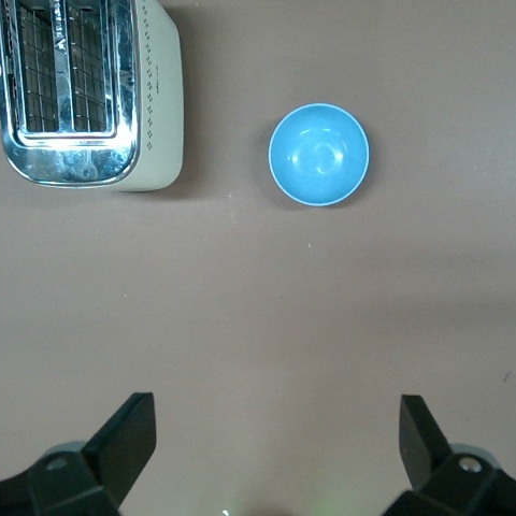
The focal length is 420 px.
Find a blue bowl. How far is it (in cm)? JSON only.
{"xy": [319, 145], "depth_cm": 59.5}
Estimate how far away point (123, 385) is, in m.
0.67
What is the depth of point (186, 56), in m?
0.60
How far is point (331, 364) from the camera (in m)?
0.65
